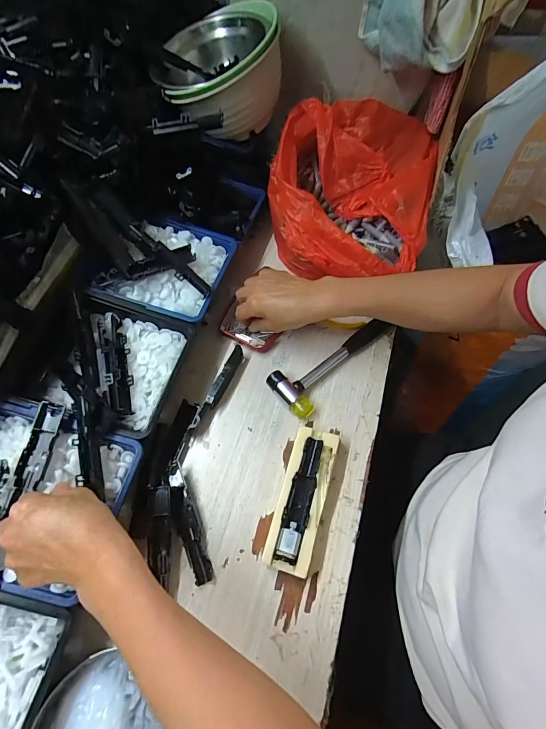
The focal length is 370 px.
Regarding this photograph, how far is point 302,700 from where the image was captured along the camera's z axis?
30.9 centimetres

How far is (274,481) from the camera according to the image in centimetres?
39.2

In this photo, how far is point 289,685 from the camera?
315mm

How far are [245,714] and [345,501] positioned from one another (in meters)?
0.200

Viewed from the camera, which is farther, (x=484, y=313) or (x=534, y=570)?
(x=484, y=313)

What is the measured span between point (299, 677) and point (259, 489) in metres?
0.160

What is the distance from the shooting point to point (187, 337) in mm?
433

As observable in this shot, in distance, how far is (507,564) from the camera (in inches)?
9.14

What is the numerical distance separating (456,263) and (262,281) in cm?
27.4

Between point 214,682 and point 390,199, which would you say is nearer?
point 214,682

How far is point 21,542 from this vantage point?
10.25 inches

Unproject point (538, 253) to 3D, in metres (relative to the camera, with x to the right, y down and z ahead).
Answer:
(0.572, -0.239, 0.792)

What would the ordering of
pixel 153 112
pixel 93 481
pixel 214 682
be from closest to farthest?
pixel 214 682 → pixel 93 481 → pixel 153 112

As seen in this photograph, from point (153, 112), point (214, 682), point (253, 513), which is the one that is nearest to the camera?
point (214, 682)

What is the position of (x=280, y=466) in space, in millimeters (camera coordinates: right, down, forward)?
(8, 111, 399)

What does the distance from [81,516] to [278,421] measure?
0.717 ft

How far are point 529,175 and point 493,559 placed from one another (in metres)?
0.760

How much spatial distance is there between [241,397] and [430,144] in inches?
16.44

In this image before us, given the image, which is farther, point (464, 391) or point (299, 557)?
point (464, 391)

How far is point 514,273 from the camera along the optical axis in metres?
0.362

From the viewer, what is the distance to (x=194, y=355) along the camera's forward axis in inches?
18.57

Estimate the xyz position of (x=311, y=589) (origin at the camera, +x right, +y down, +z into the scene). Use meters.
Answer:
(0.036, 0.210, 0.343)

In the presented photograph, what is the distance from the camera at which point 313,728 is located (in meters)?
0.218
